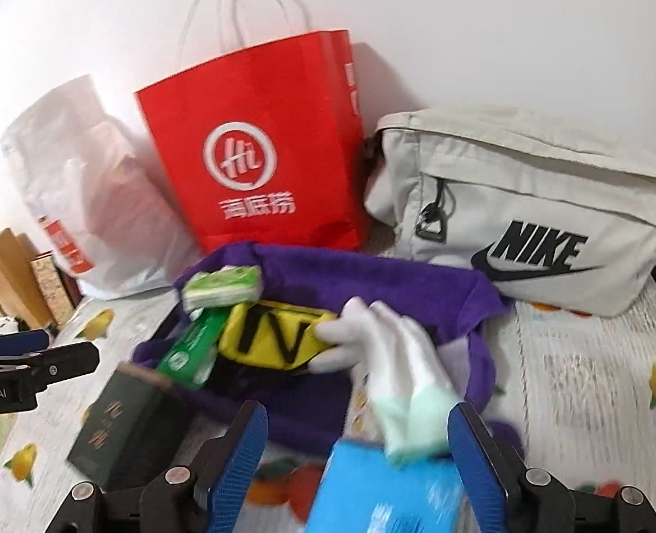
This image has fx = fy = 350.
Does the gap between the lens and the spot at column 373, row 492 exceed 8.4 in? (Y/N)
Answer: N
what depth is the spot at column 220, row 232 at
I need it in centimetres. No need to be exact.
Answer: 44 cm
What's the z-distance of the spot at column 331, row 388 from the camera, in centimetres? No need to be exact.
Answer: 29 cm
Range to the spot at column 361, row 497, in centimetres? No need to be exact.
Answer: 16 cm
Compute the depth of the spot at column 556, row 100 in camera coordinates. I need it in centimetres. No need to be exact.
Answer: 34 cm
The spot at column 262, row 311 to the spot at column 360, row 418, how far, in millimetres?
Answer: 141 mm
